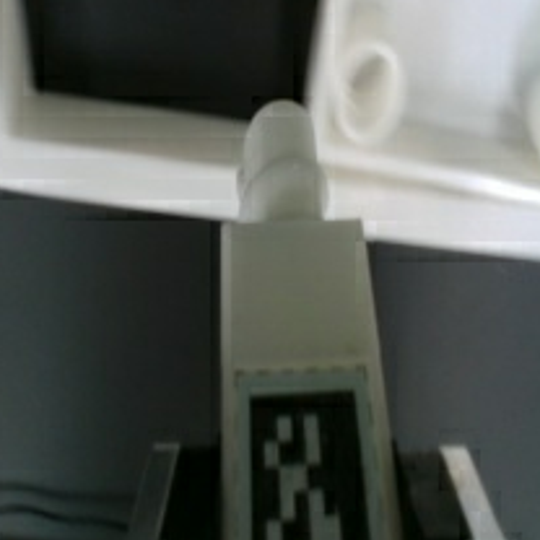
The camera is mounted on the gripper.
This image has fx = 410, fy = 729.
Guess how far point (151,234) is from the lens.
[1] 51 millimetres [2] 159 millimetres [3] 90 millimetres [4] 279 millimetres
[4] 279 millimetres
Between point (84,377) and point (216,120), which is at greater depth?
[1] point (84,377) [2] point (216,120)
[1] point (84,377)
Which of the two, point (16,325) or point (37,481), is further from the camera?
[1] point (37,481) [2] point (16,325)
[1] point (37,481)
So how far away from us is point (128,377) in this picture?
[1] 190 millimetres [2] 335 millimetres
[2] 335 millimetres
Let me know the depth of point (92,510).
[1] 783 millimetres [2] 413 millimetres [3] 217 millimetres
[2] 413 millimetres
